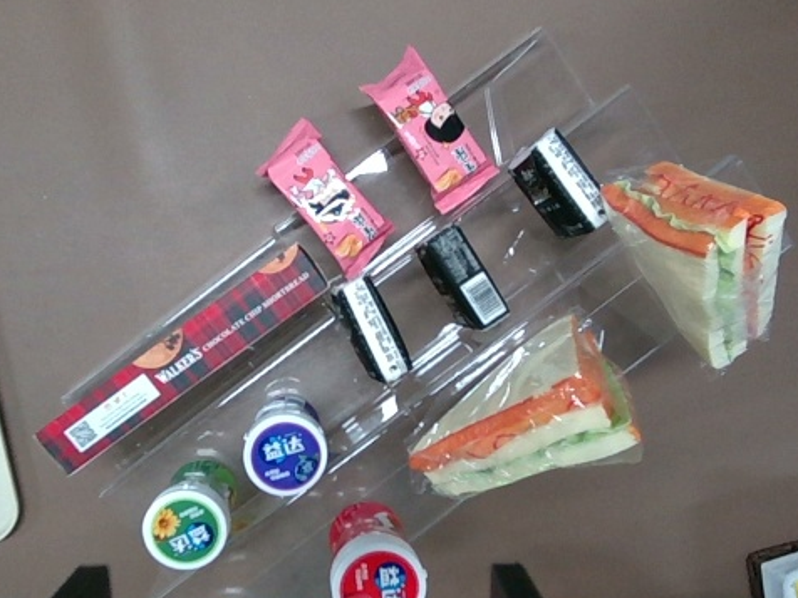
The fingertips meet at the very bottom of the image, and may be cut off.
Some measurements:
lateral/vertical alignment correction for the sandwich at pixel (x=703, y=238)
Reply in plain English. Just 20.2cm right and 8.8cm up.
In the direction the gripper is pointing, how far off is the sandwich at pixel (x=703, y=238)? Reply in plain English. Close to 20.7cm.
